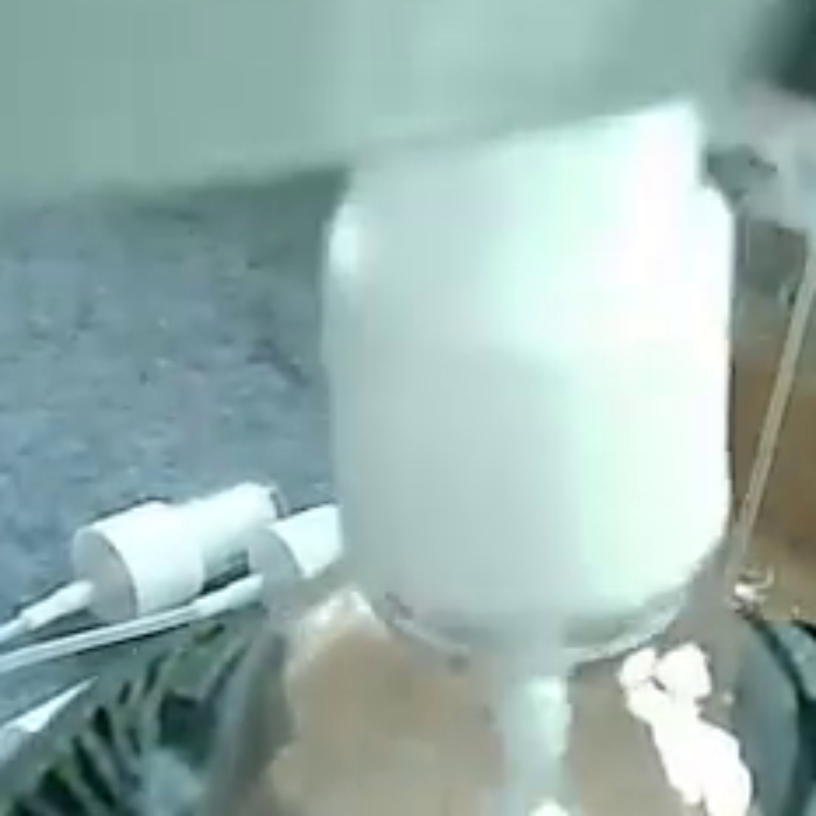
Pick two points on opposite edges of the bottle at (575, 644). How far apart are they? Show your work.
True span ≈ 3.3 cm
Edges: (260, 644), (765, 644)
Apparent span = 765 - 260 = 505 px
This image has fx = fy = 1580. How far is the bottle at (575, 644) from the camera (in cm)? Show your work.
Depth = focal length * true span / apparent span = 1580 * 3.3 / 505 = 10.3 cm
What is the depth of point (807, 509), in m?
0.313
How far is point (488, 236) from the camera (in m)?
0.082
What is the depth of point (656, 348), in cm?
8.7
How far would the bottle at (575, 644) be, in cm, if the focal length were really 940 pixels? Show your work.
Depth = focal length * true span / apparent span = 940 * 3.3 / 505 = 6.1 cm
